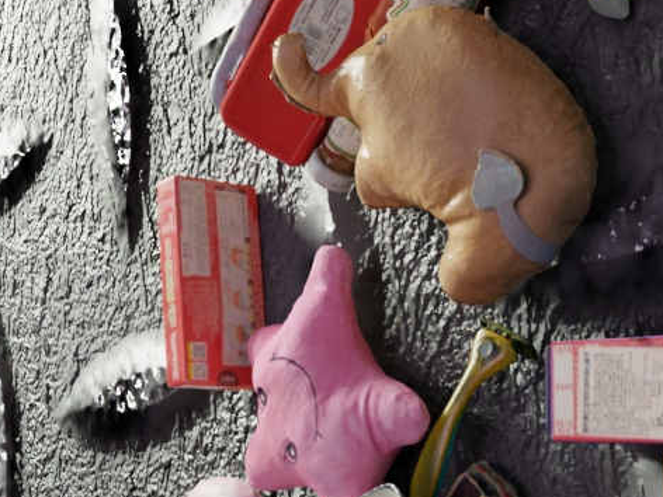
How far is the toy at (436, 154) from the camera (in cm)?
75.9
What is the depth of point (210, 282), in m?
0.93
